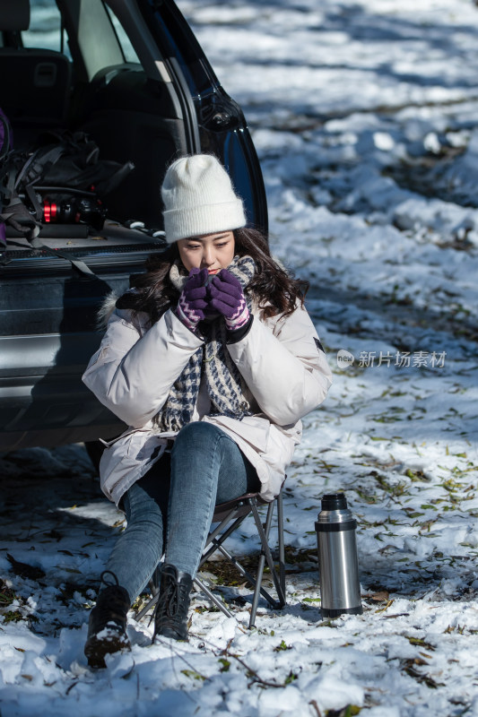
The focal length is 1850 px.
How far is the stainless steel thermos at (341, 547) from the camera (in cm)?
574.6
